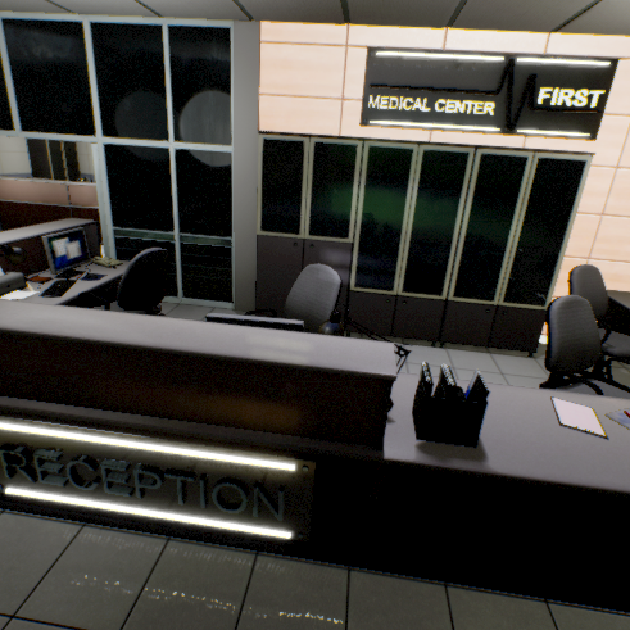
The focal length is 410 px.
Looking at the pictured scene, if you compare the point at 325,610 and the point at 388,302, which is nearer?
the point at 325,610

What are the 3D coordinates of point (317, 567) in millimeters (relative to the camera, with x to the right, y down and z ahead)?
(15, 1341, 2173)

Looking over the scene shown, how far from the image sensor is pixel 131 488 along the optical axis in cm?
219

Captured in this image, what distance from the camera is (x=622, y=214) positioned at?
458cm

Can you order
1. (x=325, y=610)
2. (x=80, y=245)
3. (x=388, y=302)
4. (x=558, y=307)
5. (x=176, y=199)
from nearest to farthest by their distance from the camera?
(x=325, y=610) → (x=558, y=307) → (x=80, y=245) → (x=388, y=302) → (x=176, y=199)

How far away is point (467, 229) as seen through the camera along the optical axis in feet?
14.2

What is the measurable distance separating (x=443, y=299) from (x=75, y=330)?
147 inches

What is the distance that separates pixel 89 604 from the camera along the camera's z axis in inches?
75.7

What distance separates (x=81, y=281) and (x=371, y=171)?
9.96 feet

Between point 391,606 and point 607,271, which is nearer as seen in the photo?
point 391,606

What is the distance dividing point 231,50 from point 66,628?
5.05 meters

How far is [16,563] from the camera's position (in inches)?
82.0

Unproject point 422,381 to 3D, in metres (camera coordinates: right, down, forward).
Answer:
(0.53, 0.33, 2.01)

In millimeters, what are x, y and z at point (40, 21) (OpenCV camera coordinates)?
(-3106, -3324, 4653)

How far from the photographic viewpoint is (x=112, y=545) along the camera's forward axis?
221 centimetres

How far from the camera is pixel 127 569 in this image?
2098mm

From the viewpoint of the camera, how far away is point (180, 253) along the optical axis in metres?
5.41

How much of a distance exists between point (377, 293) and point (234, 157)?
7.66 feet

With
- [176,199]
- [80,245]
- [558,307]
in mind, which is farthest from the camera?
[176,199]

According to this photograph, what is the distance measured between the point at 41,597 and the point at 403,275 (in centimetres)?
391

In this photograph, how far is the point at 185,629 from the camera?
1.85m

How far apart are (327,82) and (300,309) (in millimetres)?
2740
